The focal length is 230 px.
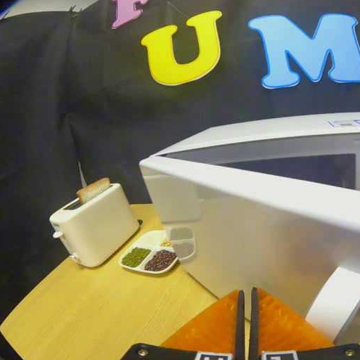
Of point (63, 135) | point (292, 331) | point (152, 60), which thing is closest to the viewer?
point (292, 331)

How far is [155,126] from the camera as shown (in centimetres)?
78.9

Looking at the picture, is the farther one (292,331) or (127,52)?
(127,52)

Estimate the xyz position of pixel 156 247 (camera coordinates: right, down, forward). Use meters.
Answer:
(-0.061, 0.173, 0.511)

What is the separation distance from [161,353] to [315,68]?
73.8 centimetres

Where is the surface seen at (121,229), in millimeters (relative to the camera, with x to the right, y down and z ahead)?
(-161, 143, 588)

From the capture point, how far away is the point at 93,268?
0.509 meters

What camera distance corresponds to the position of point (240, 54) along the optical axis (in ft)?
1.939

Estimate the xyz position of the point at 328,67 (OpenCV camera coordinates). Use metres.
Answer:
(0.387, -0.394, 0.490)

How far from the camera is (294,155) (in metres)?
0.232

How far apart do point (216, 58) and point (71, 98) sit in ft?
2.094

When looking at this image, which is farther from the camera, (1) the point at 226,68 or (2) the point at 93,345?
(1) the point at 226,68

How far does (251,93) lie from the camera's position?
2.047 ft

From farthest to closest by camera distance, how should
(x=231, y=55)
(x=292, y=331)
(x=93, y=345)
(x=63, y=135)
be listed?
(x=63, y=135) → (x=231, y=55) → (x=93, y=345) → (x=292, y=331)

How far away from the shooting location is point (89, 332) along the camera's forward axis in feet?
0.970

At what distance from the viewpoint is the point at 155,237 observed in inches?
21.97

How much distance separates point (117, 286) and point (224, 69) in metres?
0.712

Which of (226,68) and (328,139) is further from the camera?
(226,68)

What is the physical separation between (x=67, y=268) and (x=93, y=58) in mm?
881

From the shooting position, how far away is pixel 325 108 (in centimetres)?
53.9

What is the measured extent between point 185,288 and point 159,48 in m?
0.821

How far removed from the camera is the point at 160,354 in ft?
0.210

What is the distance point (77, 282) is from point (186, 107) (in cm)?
65.3
